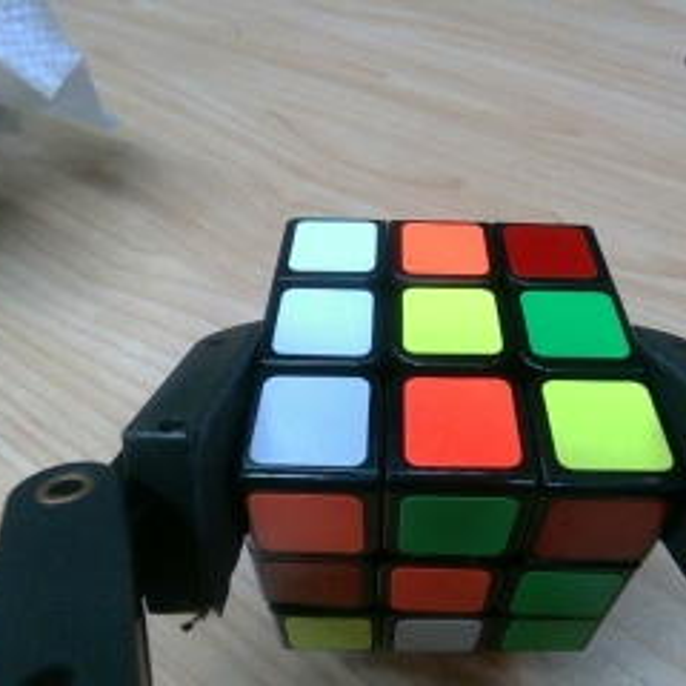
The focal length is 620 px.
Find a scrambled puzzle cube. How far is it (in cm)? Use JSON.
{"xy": [447, 430], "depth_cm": 7.0}
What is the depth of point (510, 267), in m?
0.090
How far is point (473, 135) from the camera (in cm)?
26.4
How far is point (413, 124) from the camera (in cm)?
27.0
